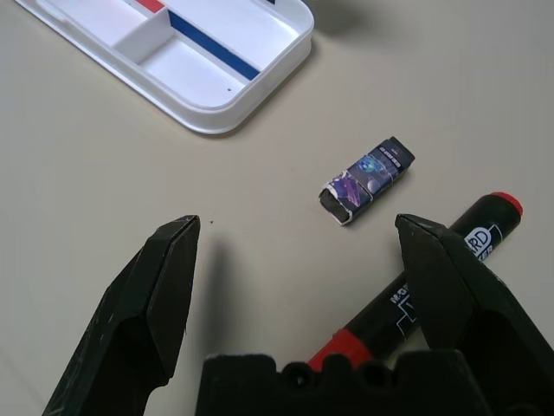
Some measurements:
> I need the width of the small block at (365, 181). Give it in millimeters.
16
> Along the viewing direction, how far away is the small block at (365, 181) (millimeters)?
142
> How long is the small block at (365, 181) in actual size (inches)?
1.8
